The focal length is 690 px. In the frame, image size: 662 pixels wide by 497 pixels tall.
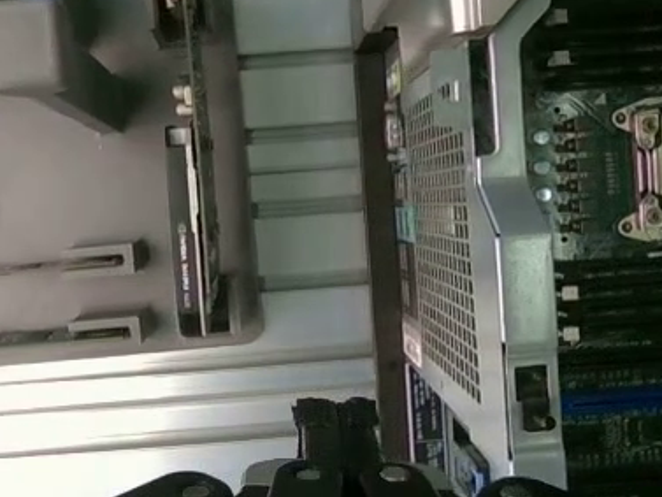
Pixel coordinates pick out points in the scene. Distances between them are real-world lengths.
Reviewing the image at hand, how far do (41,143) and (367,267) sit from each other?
18.2 centimetres

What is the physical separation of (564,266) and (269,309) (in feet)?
0.50

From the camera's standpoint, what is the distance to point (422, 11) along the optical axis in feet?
0.91

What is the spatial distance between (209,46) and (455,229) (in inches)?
7.02

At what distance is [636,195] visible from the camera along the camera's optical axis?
1.197ft

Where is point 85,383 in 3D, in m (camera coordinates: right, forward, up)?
(-0.132, 0.366, -0.073)

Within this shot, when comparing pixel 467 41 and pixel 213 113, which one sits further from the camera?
pixel 213 113

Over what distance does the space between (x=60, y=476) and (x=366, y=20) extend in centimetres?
28.4

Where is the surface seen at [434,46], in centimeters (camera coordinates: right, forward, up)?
(3.8, 25.2, 7.4)

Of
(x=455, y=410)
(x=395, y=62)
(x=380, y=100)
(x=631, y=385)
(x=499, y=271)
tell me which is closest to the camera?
(x=499, y=271)

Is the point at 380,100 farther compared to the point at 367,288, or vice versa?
the point at 367,288

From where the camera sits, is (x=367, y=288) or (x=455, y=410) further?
(x=367, y=288)

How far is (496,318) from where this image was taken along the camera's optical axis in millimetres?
214

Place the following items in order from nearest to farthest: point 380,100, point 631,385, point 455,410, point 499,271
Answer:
point 499,271 → point 455,410 → point 380,100 → point 631,385

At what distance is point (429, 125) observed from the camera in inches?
10.84

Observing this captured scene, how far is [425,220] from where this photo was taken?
0.30 m

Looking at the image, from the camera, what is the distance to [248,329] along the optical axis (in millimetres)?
365

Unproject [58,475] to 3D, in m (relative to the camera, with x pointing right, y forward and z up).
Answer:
(-0.147, 0.368, -0.122)

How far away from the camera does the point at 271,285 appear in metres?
0.37

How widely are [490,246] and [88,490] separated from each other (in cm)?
27.2

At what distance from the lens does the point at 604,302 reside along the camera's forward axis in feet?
1.21

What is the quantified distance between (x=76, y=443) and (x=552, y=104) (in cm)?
30.7

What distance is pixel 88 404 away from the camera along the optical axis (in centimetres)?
36.7
